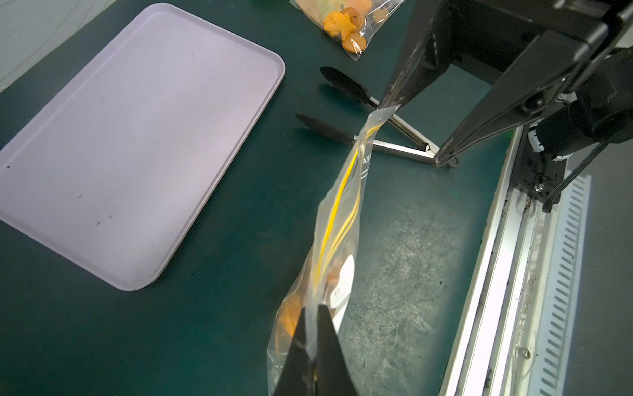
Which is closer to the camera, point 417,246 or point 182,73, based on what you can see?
point 417,246

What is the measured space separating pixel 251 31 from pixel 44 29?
0.315 m

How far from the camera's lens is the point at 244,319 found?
10.87 inches

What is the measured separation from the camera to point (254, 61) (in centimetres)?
37.9

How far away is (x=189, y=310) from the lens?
27.4 cm

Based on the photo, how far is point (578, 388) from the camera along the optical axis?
28.8 cm

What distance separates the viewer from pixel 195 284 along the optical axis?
28.2cm

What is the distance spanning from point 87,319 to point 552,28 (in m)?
0.458

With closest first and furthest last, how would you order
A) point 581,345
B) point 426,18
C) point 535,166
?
point 426,18 < point 581,345 < point 535,166

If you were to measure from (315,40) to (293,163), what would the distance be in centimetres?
23.1

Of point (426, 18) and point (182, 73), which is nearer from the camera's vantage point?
point (426, 18)

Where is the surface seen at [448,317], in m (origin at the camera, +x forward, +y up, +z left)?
(0.298, -0.141, -0.168)

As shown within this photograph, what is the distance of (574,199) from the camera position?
1.177 feet

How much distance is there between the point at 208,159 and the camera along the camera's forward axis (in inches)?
12.77

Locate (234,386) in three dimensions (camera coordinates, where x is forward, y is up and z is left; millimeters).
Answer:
(258, -194, 91)

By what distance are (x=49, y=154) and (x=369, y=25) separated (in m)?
0.527

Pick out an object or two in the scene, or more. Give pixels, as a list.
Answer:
- yellow zip strip (339,203)

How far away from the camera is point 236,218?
1.009 feet
